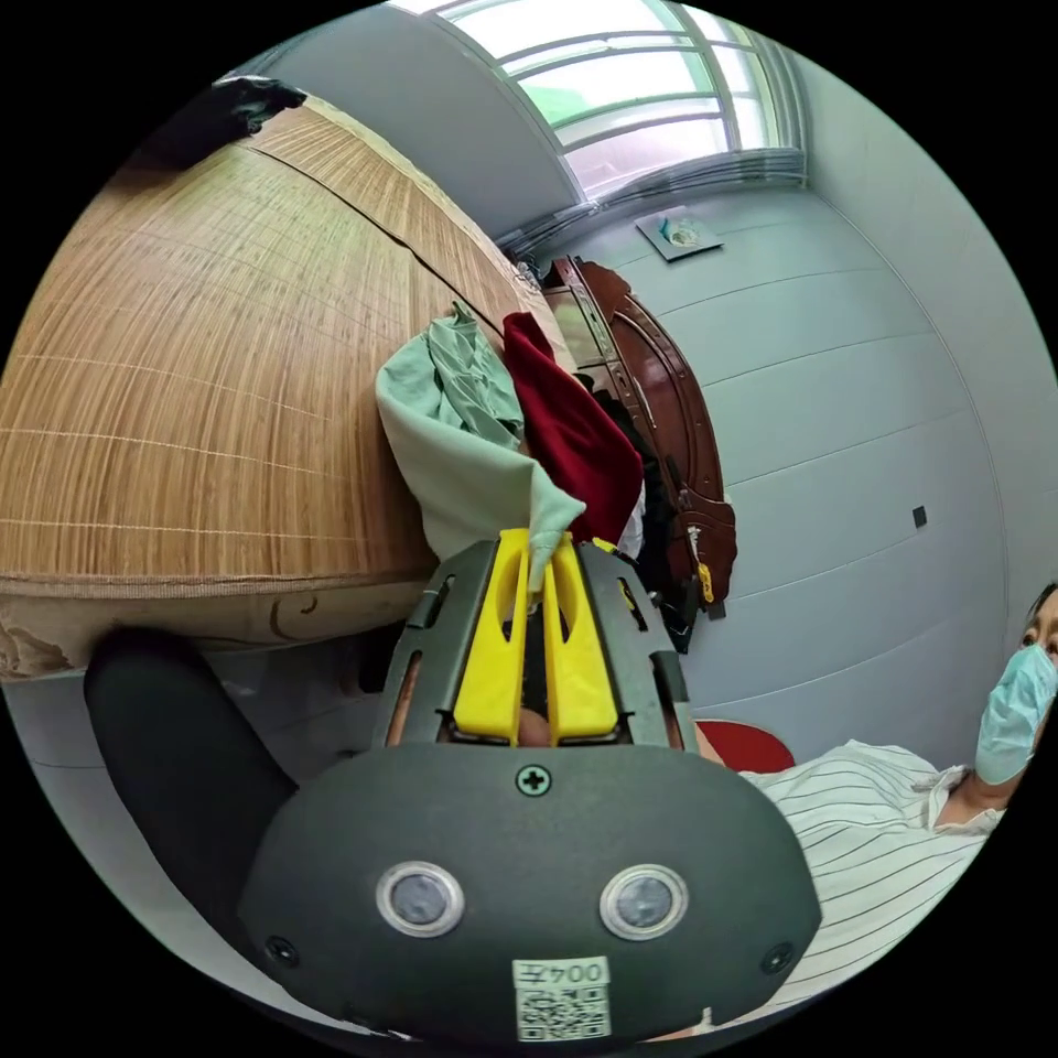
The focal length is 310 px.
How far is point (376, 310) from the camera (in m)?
0.411
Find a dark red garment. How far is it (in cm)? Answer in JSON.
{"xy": [579, 446], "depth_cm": 81.7}
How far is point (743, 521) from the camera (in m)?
1.516
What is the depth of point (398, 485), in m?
0.381
